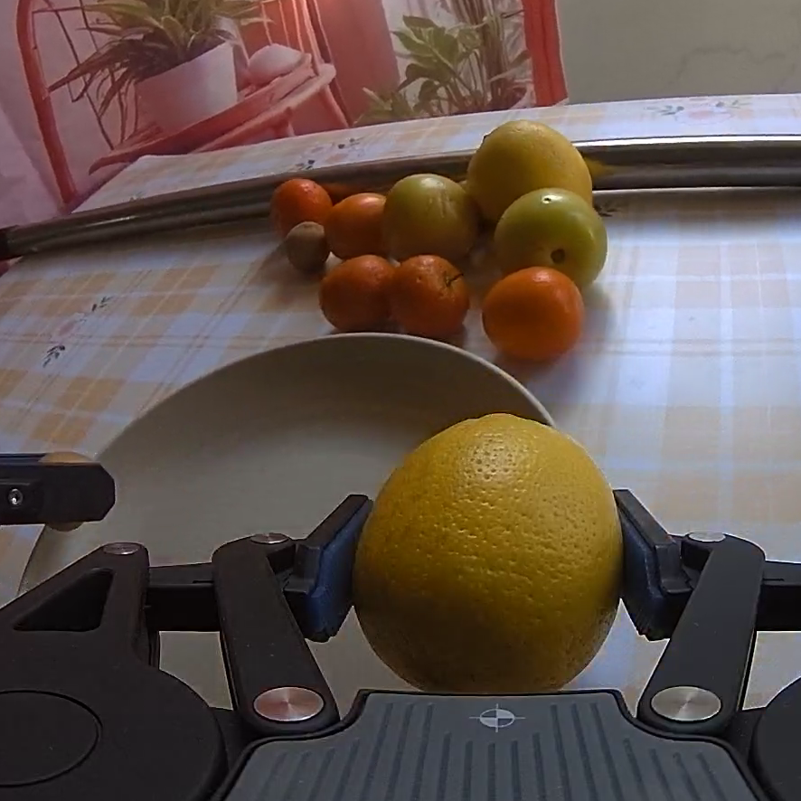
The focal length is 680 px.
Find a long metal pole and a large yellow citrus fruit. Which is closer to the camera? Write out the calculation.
Long metal pole: pixel (657, 163), depth ≈ 32.9 cm
Large yellow citrus fruit: pixel (486, 567), depth ≈ 9.7 cm
Compare the depths: 9.7 < 32.9
Closer to the camera: large yellow citrus fruit
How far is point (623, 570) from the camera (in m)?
0.109
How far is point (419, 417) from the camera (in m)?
0.236
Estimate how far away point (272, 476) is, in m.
0.237
